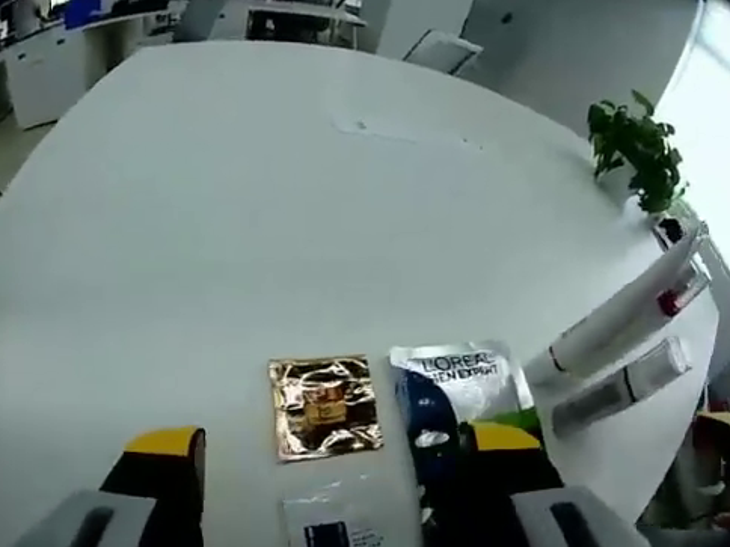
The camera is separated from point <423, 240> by 30.1 cm.
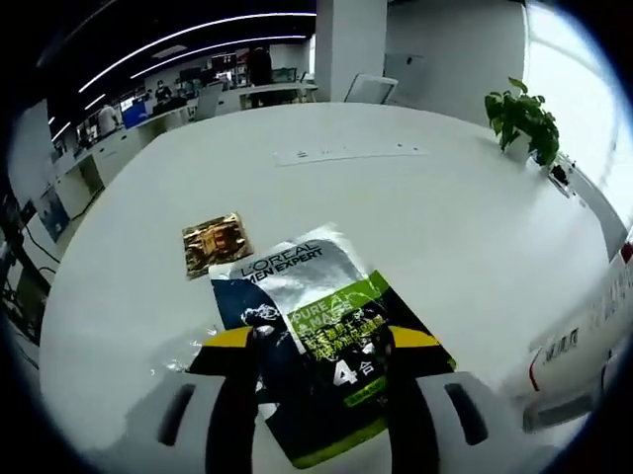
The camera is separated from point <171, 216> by 21.0 cm.
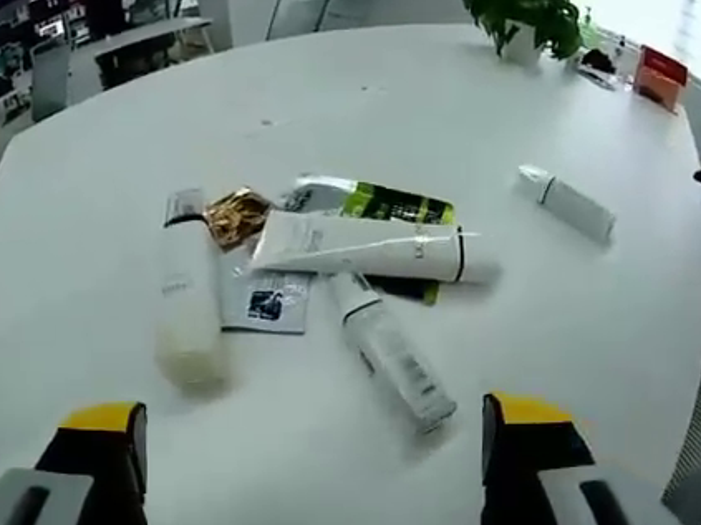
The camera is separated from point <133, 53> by 234.1 cm.
